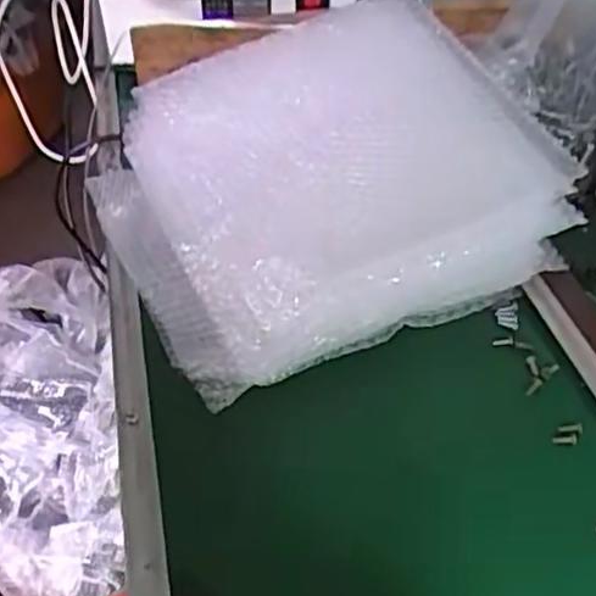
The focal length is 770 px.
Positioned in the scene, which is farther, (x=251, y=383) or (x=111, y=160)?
(x=111, y=160)

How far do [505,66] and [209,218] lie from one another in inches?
12.00

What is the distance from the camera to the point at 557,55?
0.613 meters

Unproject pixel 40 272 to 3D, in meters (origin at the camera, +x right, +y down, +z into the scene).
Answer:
(-0.370, -0.037, 1.120)

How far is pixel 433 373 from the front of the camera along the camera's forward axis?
0.471m

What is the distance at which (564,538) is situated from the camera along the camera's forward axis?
0.376m

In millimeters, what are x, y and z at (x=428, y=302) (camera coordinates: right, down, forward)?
(79, 3, 462)

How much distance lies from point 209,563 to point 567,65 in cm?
48.9

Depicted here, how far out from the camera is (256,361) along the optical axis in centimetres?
41.6

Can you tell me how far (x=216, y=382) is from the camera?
1.427 feet

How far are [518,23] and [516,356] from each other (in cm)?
28.0

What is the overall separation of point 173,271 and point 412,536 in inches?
8.21

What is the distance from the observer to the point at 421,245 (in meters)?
0.414

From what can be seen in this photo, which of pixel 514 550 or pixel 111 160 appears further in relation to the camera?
pixel 111 160

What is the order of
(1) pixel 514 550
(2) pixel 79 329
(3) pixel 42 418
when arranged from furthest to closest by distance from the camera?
(2) pixel 79 329 > (3) pixel 42 418 > (1) pixel 514 550

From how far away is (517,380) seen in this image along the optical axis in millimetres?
452

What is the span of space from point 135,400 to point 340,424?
11.7cm

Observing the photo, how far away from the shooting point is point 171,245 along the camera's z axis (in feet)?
1.537

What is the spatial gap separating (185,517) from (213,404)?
7.5cm

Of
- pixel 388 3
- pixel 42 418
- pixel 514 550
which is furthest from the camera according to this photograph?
pixel 42 418

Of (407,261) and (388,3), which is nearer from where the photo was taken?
(407,261)

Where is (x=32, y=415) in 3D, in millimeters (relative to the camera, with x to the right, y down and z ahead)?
(-329, 145, 964)

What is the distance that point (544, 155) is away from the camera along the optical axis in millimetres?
449
